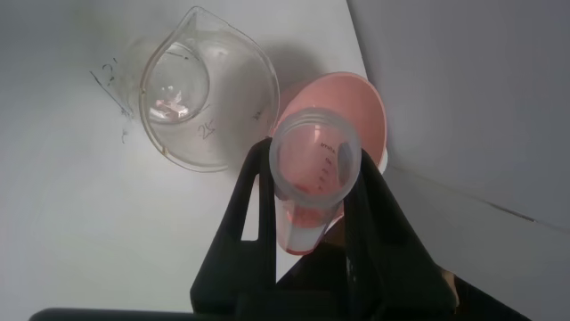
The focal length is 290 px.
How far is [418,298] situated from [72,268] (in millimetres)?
276

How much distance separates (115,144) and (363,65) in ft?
0.950

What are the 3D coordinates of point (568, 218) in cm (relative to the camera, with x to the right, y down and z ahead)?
(29.2, 5.6, 29.3)

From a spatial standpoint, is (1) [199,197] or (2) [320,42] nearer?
(1) [199,197]

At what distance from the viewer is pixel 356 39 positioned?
0.339 metres

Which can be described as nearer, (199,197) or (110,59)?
(110,59)

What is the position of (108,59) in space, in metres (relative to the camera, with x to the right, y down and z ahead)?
(-0.128, -0.076, 0.209)

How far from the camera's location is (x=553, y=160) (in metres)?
0.263

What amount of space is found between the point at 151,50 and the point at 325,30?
0.591 ft

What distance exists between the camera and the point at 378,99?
0.282m

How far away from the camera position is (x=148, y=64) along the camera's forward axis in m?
0.218

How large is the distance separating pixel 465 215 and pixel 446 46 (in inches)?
10.36

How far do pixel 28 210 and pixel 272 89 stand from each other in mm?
219

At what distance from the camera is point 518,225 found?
0.350 meters

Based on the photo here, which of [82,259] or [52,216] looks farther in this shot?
[82,259]

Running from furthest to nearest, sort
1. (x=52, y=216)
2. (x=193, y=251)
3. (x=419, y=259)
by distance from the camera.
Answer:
(x=193, y=251) > (x=52, y=216) > (x=419, y=259)

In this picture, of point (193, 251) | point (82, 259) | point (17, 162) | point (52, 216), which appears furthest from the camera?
point (193, 251)

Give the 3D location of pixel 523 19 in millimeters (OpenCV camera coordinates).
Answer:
(175, -105, 209)

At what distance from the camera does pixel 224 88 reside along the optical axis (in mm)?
266

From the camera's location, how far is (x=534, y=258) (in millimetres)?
366

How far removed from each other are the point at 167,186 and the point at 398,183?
385 millimetres

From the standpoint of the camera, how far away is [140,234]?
10.38 inches

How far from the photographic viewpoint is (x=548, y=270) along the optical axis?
1.195 feet
